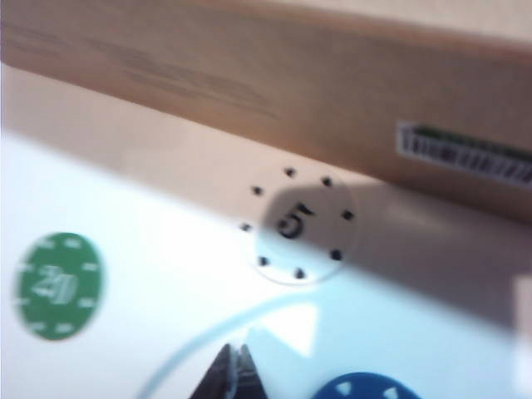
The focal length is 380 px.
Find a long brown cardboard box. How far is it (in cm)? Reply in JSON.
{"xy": [318, 79], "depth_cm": 7.2}
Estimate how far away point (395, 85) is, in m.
0.063
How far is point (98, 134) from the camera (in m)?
0.150
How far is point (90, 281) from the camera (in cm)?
13.5
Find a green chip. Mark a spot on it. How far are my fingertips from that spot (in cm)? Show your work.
Where the fingertips would meet: pixel (235, 345), depth ≈ 9.6 cm
Green chip: pixel (60, 278), depth ≈ 13.9 cm
Ahead = object depth − fingertip depth = 13.9 − 9.6 = 4.3 cm
Right of the fingertips ≈ -6.8 cm
Down from the fingertips ≈ -0.8 cm
Total distance = √(ahead² + right² + down²) = √(4.3² + (-6.8)² + (-0.8)²) = 8.1 cm
